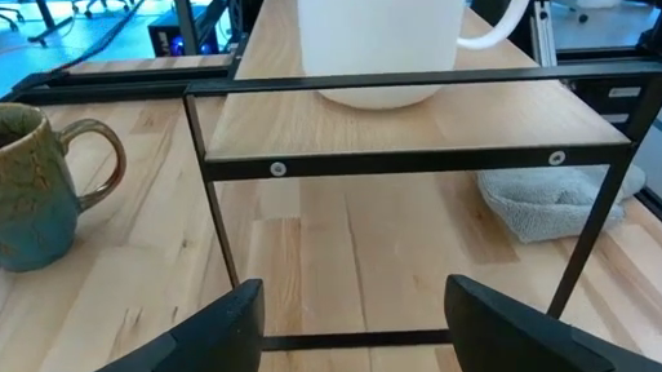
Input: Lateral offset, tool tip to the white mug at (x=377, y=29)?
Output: right by 2 centimeters
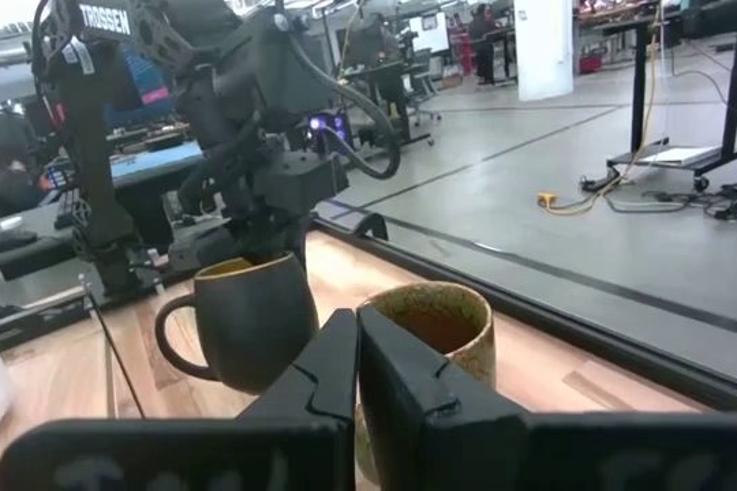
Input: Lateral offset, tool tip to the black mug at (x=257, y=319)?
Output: left by 5 centimeters
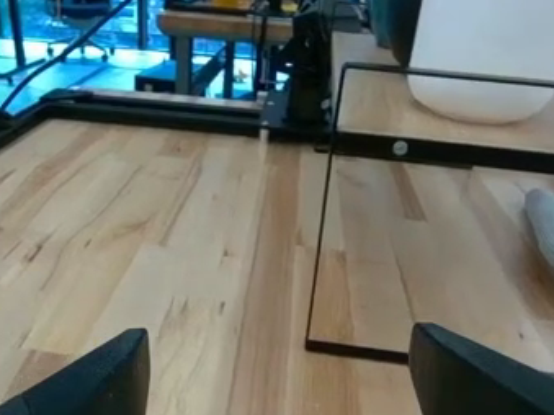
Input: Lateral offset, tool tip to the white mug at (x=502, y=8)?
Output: right by 14 centimeters
